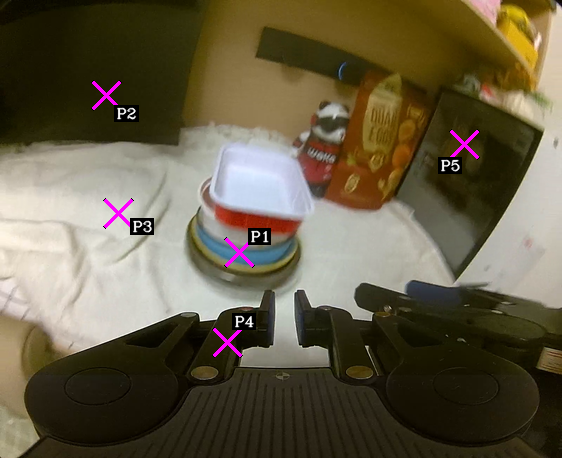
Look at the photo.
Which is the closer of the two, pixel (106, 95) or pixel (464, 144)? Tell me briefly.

It looks like pixel (106, 95) is nearer.

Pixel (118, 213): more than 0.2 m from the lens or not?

yes

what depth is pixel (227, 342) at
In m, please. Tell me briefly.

About 0.075 m from the camera.

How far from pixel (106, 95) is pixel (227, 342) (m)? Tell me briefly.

About 0.592 m.

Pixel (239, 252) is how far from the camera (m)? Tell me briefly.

Depth: 0.341 m.

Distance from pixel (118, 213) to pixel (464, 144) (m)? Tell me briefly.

Looks like 0.781 m.

